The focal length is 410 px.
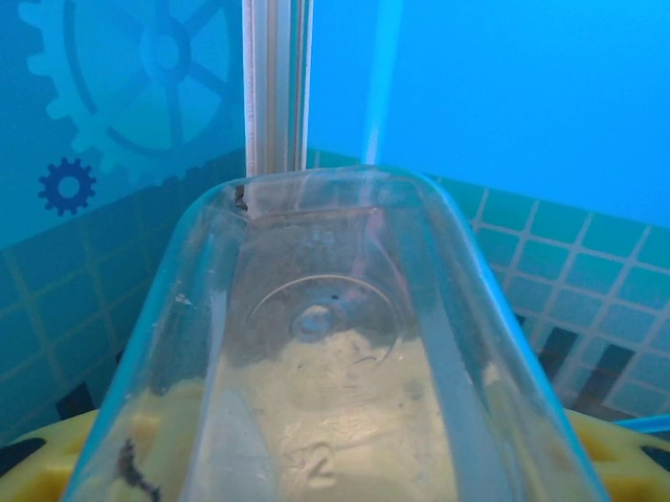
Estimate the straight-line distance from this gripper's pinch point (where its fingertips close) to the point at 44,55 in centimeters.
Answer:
19.9

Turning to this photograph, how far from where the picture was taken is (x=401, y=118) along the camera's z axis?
319mm

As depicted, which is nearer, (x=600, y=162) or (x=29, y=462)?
(x=29, y=462)

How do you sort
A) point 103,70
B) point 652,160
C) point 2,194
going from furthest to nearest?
1. point 652,160
2. point 103,70
3. point 2,194

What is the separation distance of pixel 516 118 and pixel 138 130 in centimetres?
25.0

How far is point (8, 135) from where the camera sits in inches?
6.95

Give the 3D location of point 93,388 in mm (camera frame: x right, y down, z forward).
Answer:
(-157, 90, 263)

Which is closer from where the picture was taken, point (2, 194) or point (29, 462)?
point (29, 462)

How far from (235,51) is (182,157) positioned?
0.087 metres

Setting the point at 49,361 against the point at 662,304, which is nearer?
the point at 49,361

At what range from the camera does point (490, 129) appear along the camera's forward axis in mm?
297

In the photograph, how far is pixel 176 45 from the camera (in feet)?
0.796

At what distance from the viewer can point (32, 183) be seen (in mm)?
191

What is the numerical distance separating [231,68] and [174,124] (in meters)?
0.067

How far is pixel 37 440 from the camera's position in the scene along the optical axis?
0.063m

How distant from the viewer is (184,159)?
27.8cm

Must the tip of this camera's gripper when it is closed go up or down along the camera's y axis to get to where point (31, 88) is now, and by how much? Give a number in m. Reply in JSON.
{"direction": "up", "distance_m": 0.106}

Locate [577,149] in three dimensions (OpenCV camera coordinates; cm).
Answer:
(16.9, -7.1, 28.1)

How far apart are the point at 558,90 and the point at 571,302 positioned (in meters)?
0.168

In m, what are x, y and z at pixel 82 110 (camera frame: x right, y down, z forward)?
(-0.127, -0.070, 0.203)

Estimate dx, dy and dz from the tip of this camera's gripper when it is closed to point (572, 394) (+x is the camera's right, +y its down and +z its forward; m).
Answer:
(0.216, 0.098, 0.276)

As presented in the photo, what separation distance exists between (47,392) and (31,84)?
16.8 cm

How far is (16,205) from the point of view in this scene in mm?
188

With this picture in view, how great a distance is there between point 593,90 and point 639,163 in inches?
2.32

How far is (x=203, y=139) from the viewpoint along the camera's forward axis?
289 mm

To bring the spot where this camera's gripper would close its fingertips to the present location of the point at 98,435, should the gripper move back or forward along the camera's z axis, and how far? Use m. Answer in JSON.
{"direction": "back", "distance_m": 0.028}

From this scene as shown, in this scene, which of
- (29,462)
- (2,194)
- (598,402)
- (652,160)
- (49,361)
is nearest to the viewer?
(29,462)
